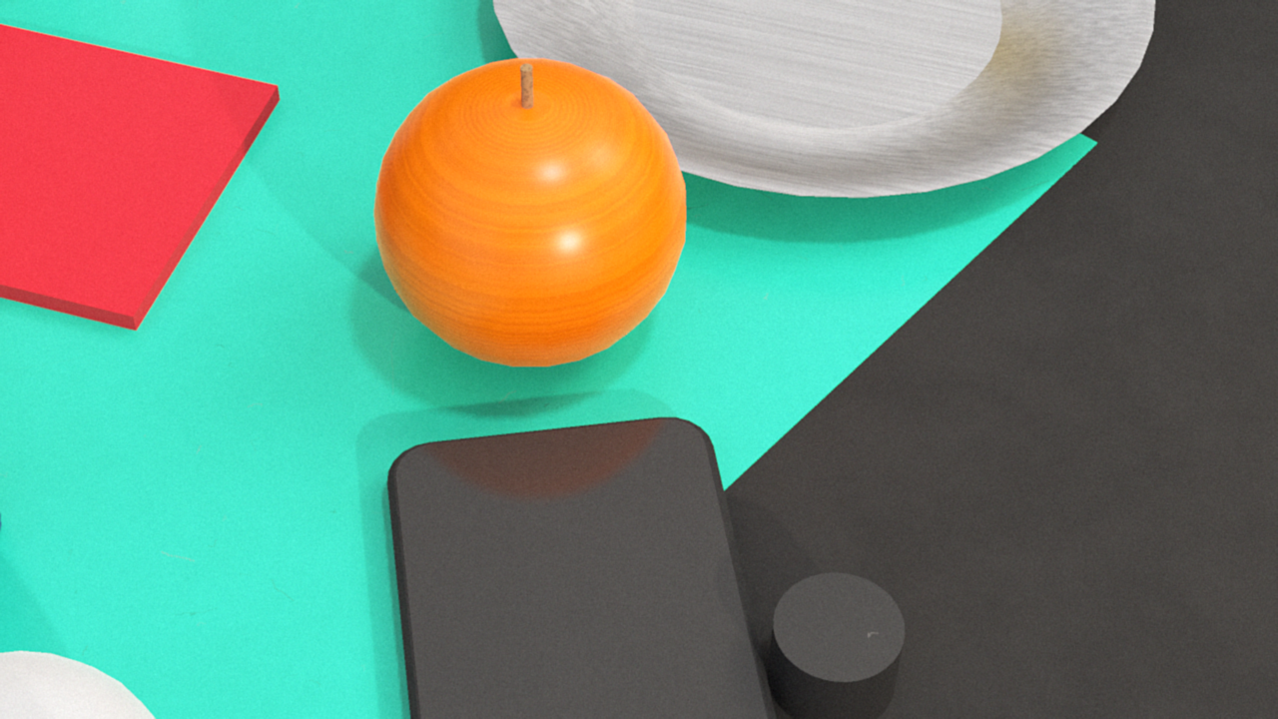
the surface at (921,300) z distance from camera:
19.7 inches.
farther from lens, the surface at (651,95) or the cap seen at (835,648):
The surface at (651,95).
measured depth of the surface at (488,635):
16.9 inches.
